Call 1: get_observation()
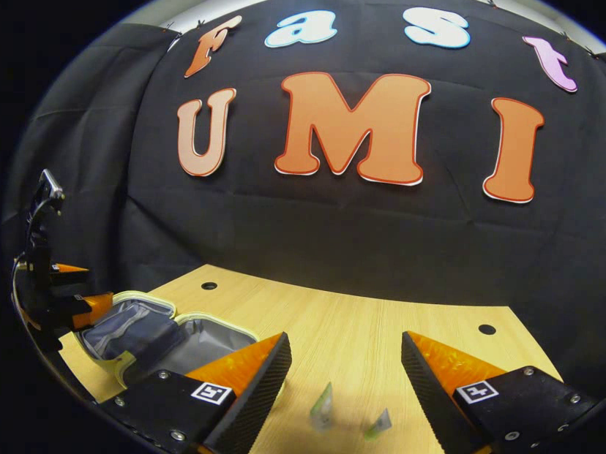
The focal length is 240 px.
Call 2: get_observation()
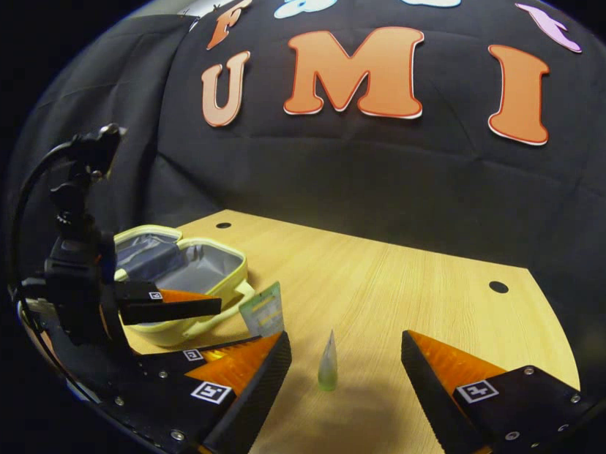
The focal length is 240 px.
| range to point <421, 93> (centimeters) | 39.7 |
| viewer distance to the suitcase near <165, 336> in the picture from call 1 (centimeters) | 37.1 |
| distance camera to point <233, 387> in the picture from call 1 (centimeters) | 8.0 |
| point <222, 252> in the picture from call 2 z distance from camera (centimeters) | 49.2 |
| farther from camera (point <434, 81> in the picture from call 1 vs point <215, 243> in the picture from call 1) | point <215, 243> in the picture from call 1 |
